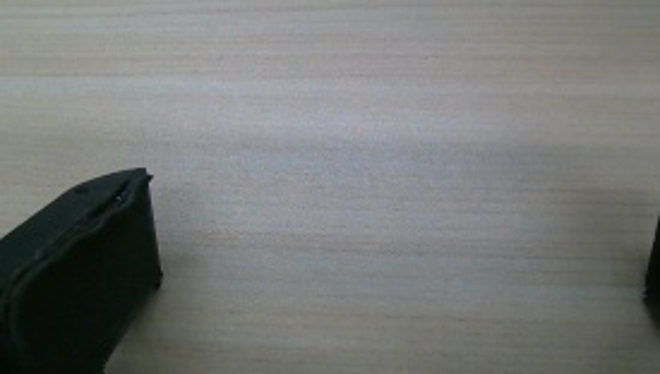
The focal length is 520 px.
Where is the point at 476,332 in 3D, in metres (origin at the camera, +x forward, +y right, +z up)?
(0.100, 0.028, -0.028)

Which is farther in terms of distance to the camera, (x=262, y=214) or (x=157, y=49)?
(x=157, y=49)

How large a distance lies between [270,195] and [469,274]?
0.149 ft

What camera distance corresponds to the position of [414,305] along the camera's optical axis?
4.07 inches

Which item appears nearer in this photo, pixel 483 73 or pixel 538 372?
pixel 538 372

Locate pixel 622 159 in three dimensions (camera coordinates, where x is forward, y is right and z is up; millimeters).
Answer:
(112, 65, 6)

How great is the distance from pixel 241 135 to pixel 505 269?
6.5cm

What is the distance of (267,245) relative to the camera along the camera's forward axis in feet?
0.36

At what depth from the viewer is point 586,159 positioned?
0.371 ft

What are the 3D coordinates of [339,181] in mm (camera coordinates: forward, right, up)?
(115, 2, 1)

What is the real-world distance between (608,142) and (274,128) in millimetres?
76

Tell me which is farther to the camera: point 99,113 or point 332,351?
point 99,113

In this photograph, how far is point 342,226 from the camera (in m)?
0.11

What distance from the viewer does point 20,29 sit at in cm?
14.0

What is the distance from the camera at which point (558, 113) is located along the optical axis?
0.12 metres

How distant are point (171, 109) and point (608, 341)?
0.11 meters

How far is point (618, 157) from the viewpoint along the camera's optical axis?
113mm

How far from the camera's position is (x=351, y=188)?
11.4 cm

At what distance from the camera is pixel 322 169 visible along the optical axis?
117mm

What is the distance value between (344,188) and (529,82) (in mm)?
52

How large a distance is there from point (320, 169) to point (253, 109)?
2.3cm
